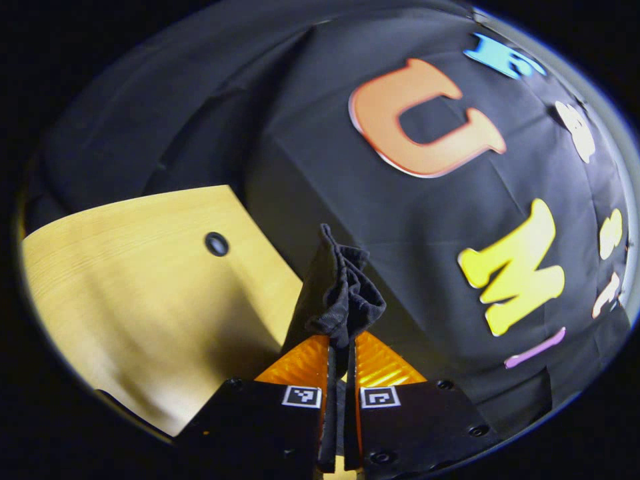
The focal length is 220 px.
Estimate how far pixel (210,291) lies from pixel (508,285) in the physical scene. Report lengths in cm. about 62.5cm
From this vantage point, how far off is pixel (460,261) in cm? about 37.2cm
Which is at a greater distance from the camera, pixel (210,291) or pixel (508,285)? pixel (508,285)
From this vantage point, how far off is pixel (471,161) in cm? about 31.5cm
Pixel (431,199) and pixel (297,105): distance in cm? about 34.9cm
